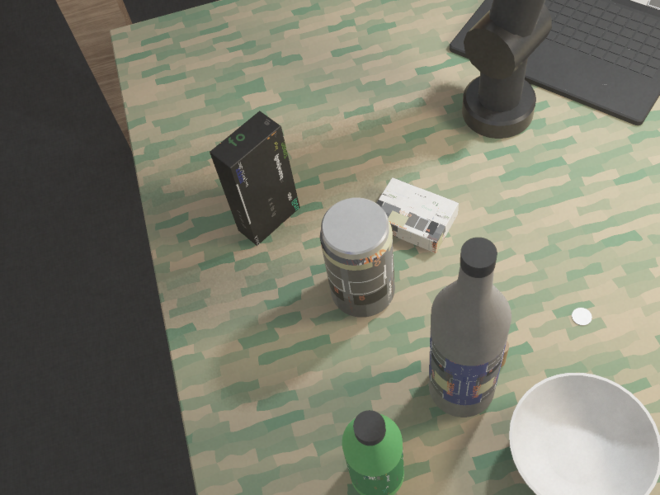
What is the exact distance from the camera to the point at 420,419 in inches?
34.61

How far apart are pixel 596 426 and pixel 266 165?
1.575ft

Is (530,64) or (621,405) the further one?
(530,64)

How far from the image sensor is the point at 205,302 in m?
0.986

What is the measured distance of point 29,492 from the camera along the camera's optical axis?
183.0 centimetres

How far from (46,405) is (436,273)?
1.337 metres

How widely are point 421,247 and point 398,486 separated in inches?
12.22

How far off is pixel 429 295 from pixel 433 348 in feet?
0.630

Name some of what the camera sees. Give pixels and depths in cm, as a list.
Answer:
- bowl [584,438]: 84.6 cm
- box [417,214]: 99.2 cm
- jar [358,256]: 83.0 cm
- bottle [374,454]: 72.9 cm

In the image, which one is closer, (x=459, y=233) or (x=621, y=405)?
(x=621, y=405)

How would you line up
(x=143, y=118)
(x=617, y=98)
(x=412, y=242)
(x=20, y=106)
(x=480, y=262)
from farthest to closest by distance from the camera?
(x=20, y=106) → (x=143, y=118) → (x=617, y=98) → (x=412, y=242) → (x=480, y=262)

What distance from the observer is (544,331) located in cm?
92.0

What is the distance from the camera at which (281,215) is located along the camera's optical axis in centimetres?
102.4

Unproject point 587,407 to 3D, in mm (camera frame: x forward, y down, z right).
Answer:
(852, 176, 285)

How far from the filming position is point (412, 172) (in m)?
1.061

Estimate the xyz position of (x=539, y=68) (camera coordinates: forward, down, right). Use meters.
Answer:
(1.122, -0.261, 0.304)

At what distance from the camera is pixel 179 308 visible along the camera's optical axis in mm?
986

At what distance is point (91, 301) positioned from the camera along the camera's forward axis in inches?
82.23
